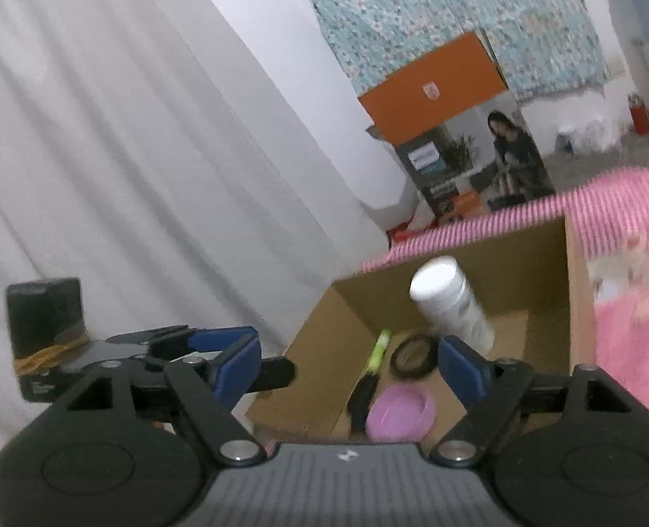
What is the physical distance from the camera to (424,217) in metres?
1.480

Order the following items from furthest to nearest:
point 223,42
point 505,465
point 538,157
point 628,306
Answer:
point 223,42 → point 538,157 → point 628,306 → point 505,465

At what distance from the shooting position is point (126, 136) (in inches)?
47.30

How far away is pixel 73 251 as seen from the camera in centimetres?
103.6

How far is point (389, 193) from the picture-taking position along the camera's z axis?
67.67 inches

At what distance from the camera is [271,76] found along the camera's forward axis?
1.457 m

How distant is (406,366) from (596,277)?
0.847 feet

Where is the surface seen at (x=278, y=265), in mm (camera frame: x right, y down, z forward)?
(-200, 7, 1554)

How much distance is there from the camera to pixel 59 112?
1.005m

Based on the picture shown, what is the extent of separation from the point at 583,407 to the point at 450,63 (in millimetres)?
1097

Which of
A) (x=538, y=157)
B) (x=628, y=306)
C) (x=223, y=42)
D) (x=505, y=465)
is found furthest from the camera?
(x=223, y=42)

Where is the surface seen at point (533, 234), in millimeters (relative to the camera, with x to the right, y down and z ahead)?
(206, -28, 317)

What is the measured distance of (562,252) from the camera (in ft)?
1.019

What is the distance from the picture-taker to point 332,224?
5.685 feet

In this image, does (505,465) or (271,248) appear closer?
(505,465)

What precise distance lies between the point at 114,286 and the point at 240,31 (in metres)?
1.227

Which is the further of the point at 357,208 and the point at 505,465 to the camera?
the point at 357,208

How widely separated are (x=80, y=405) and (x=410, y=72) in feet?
3.775

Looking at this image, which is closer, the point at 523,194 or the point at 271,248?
the point at 523,194

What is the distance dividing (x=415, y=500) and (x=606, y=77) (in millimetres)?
1802

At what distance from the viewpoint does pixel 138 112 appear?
1236 millimetres

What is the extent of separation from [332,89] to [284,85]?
305mm

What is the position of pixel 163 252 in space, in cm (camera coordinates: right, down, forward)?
(-60.0, -3.9, 126.0)
